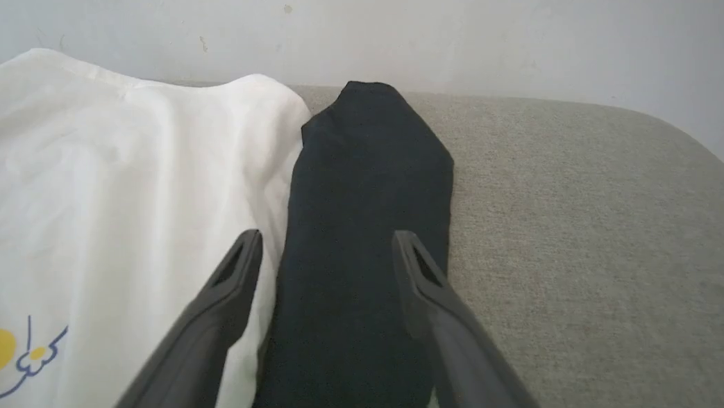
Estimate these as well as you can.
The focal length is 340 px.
Prompt: What's the distance to the pale wall at column 372, row 10 from the camera position, in inches? Digits only.
Response: 16.3

Prompt: camera-to-surface at column 575, row 180 minus camera-to-surface at column 55, row 170, in inches? Digits only.
Response: 2.0

Prompt: Which of the surface at column 250, row 123 and the surface at column 511, row 105 is at the front, depth-wise?
Response: surface at column 250, row 123

Prompt: Estimate the camera's range to the surface at column 423, row 164. [inches] Digits only.
Response: 8.8

Prompt: Depth-wise, the surface at column 352, row 43 or the surface at column 380, row 214: which comes first?
Response: surface at column 380, row 214

